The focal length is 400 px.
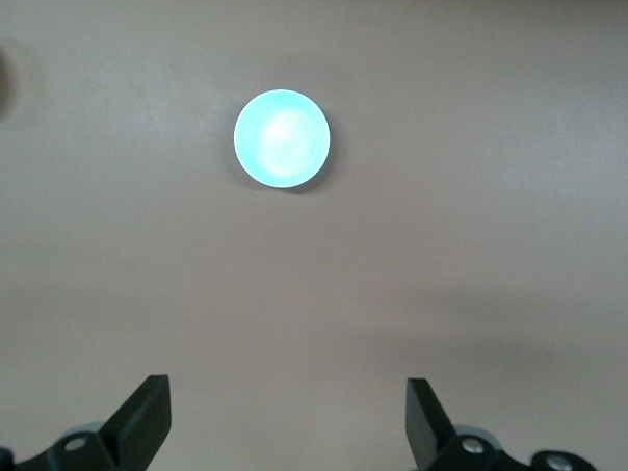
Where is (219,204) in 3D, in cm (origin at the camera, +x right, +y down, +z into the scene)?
(-13.0, -4.3, 56.1)

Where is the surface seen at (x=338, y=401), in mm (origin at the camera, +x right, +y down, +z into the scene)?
(36, 246, 589)

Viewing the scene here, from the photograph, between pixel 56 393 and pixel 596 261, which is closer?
pixel 596 261

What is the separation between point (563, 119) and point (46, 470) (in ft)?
2.05

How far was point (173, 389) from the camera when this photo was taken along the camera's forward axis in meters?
0.60

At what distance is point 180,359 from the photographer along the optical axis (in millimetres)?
591

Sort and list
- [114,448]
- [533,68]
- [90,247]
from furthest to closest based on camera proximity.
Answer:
[90,247] > [533,68] > [114,448]

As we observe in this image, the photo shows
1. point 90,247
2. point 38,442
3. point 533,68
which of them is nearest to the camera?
point 533,68

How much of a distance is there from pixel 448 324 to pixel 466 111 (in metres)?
0.29

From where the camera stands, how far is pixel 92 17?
535mm

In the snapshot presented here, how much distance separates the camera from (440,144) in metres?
0.54

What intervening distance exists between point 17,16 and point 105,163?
0.718ft

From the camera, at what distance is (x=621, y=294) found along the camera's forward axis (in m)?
0.56

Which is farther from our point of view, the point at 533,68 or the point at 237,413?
the point at 237,413

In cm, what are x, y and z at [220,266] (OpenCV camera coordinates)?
(-13.2, 4.4, 57.2)

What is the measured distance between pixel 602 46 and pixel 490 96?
6.08 inches

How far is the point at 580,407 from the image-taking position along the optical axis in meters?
0.58

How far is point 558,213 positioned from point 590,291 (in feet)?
0.40

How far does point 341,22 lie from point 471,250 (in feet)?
1.15

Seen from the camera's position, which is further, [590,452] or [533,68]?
[590,452]

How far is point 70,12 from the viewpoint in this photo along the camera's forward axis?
1.756 ft

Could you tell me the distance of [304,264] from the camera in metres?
0.57

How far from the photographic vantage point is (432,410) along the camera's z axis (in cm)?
12.1
